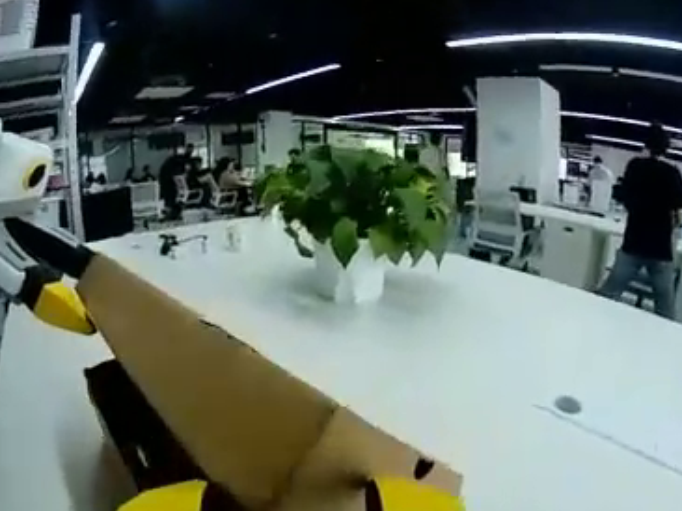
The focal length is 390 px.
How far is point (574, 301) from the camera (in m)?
0.73
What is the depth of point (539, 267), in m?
2.65
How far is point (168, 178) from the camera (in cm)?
581.7
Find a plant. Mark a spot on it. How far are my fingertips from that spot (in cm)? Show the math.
Where the fingertips would meet: pixel (321, 471), depth ~ 12.8 cm
Plant: pixel (347, 196), depth ~ 62.7 cm
Forward = object depth - fingertip depth = 62.7 - 12.8 = 49.9 cm
Right of the fingertips ~ 8.6 cm
Down from the fingertips ~ -24.4 cm
Total distance = sqrt(forward**2 + right**2 + down**2) = sqrt(49.9**2 + 8.6**2 + (-24.4)**2) = 56.2 cm
